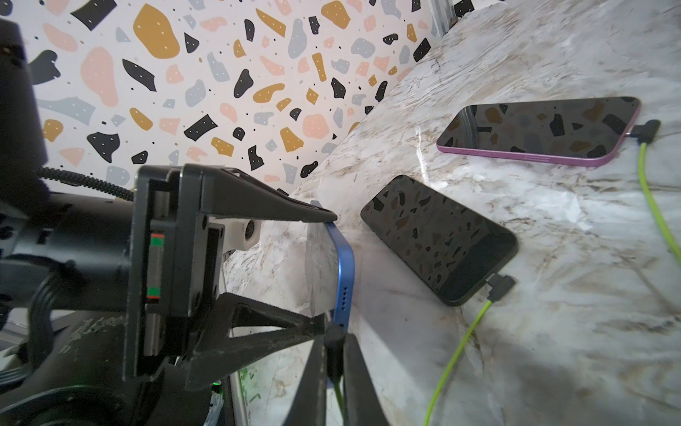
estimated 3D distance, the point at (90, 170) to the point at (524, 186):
582 mm
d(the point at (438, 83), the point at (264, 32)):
323 mm
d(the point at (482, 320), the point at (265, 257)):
287 mm
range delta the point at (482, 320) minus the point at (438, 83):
-238 mm
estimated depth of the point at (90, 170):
381 mm
